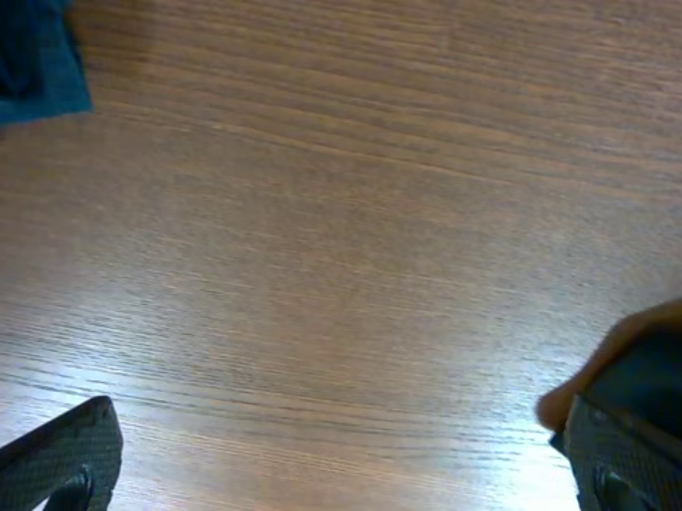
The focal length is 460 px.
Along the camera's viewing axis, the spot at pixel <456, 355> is 9.7 inches out.
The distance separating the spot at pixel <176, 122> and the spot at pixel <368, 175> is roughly 3.7 inches.
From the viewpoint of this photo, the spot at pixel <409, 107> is 8.1 inches away.
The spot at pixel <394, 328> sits 9.6 inches from the camera.
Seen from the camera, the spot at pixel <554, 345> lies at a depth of 9.4 inches.
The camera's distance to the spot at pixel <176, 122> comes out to 8.5 inches.
